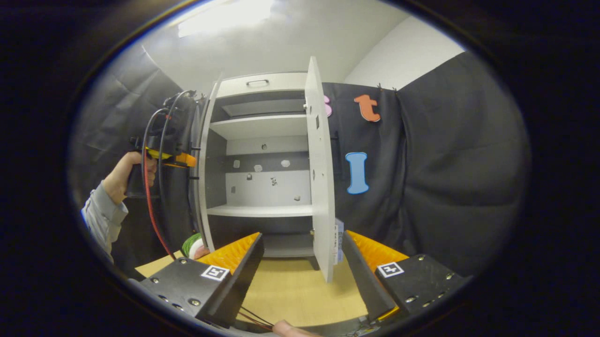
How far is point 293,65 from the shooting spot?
1677 millimetres

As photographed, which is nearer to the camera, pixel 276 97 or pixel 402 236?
pixel 276 97

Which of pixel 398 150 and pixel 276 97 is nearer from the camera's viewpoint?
pixel 276 97

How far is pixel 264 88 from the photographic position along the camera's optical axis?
0.603 m

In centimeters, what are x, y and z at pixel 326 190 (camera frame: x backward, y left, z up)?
(-33.3, -5.9, -4.6)

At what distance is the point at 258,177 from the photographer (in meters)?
0.856

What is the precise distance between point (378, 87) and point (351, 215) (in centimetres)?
124.8

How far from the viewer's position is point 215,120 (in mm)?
650

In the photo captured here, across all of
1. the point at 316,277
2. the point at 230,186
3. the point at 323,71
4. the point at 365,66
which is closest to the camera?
the point at 316,277

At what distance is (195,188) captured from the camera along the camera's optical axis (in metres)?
0.514

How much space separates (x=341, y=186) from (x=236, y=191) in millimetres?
670

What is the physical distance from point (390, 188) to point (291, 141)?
30.92 inches

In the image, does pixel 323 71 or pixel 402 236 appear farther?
pixel 323 71

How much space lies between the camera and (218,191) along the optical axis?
727 millimetres

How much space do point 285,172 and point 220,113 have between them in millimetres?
543

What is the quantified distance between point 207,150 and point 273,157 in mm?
382

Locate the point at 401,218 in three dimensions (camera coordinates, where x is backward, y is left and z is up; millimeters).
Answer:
(-945, -799, -415)

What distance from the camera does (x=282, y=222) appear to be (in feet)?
2.848

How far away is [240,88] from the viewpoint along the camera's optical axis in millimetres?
593

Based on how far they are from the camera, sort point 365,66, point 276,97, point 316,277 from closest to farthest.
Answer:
point 316,277
point 276,97
point 365,66

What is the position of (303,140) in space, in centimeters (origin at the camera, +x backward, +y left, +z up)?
(-87.5, -1.8, 21.3)

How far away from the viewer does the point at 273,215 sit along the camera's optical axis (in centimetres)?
55.5

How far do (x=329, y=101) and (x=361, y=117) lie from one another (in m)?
0.275
